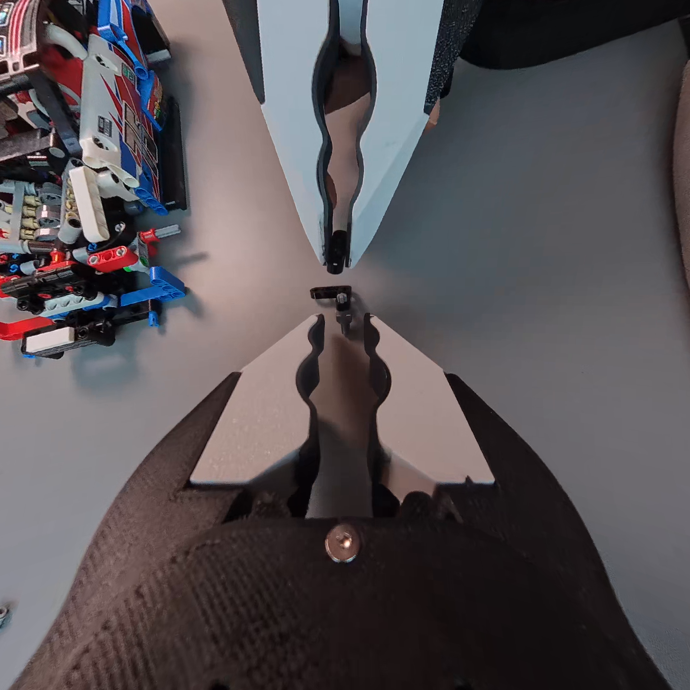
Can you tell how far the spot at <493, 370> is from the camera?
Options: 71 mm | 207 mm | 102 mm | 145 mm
145 mm
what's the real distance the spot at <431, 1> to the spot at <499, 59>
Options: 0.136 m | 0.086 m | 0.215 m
0.136 m
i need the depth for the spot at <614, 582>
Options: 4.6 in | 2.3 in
4.6 in
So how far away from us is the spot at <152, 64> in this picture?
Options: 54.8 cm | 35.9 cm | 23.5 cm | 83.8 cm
23.5 cm
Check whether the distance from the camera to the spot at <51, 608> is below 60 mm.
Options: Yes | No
No
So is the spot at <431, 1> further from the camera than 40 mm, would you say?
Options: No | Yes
Yes
